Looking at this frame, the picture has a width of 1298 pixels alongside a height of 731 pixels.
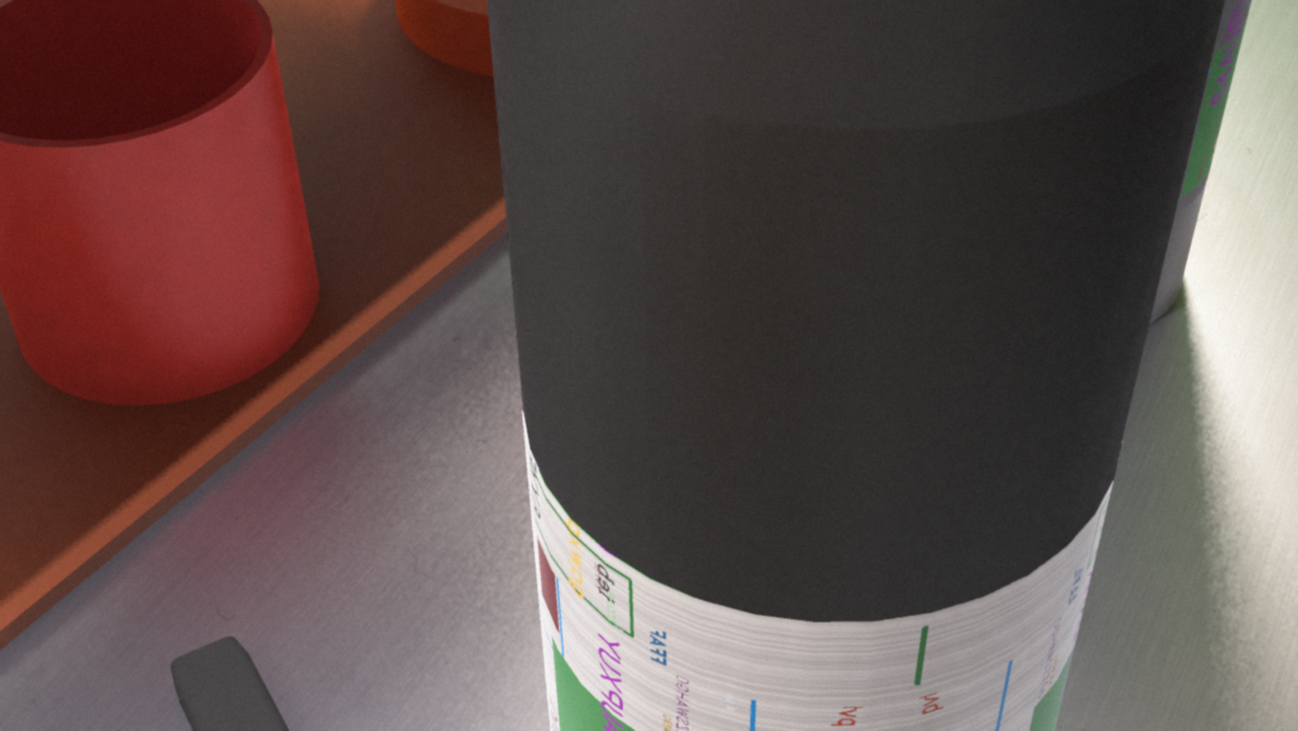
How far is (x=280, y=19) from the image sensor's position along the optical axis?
627mm

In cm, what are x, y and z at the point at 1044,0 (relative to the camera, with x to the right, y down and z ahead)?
(4.0, -3.6, 17.5)

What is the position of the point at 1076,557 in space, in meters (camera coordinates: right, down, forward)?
(0.059, 0.027, 0.243)

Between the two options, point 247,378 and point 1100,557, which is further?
point 247,378

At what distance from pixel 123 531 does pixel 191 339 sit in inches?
2.18

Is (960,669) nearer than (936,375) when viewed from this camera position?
No

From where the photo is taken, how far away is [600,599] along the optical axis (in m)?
0.246

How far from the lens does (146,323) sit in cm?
45.9

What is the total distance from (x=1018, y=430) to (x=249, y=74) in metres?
0.287

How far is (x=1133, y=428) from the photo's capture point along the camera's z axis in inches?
18.65

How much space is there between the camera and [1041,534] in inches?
9.00

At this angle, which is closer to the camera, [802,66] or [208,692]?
[802,66]

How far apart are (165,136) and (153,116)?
9.3 centimetres

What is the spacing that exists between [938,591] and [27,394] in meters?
0.332

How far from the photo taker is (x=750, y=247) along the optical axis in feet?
0.618

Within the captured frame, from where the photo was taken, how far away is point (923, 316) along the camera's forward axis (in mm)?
193

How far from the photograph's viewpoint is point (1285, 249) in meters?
0.530
